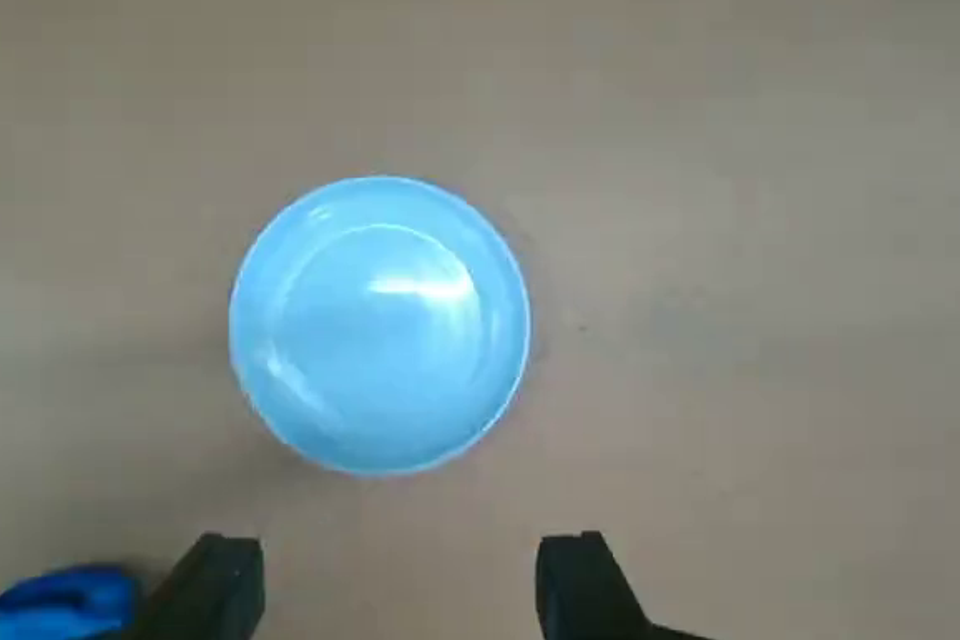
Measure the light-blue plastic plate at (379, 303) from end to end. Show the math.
Physical span ≈ 19.5 cm
Edge pixels: (230, 326), (528, 326)
Span in pixels = 528 − 230 = 298 px
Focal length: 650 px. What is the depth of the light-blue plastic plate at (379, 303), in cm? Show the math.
Depth = focal length × physical span ÷ span in pixels = 650 × 19.5 ÷ 298 = 42.5 cm
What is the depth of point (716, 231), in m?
0.45
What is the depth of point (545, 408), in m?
0.45
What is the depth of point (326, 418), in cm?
43.3
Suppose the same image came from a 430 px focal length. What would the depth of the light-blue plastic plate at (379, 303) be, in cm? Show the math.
Depth = focal length × physical span ÷ span in pixels = 430 × 19.5 ÷ 298 = 28.1 cm
